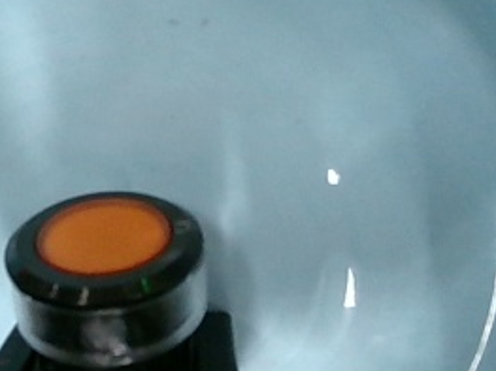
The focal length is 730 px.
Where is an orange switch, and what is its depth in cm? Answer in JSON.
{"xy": [106, 283], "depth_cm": 11.7}
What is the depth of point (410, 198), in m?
0.131
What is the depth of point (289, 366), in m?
0.149
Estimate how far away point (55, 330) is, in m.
0.117
